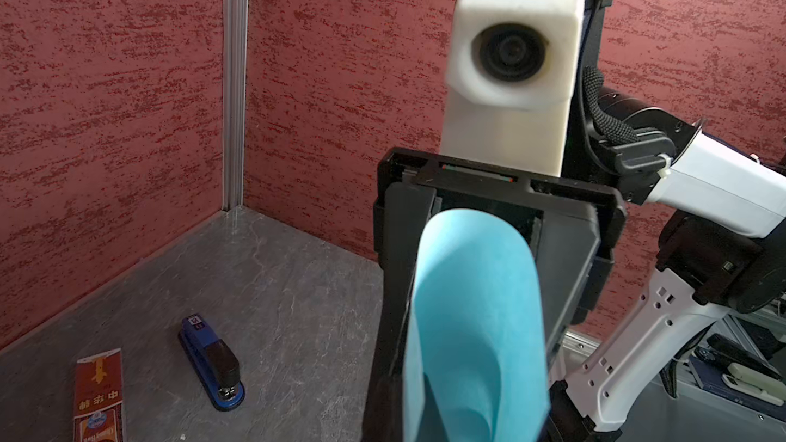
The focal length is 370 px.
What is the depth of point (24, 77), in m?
0.46
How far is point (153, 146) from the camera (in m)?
0.67
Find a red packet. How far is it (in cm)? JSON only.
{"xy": [99, 432], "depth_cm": 43.8}
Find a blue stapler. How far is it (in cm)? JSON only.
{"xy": [216, 369], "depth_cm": 50.1}
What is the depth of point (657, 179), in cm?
26.4
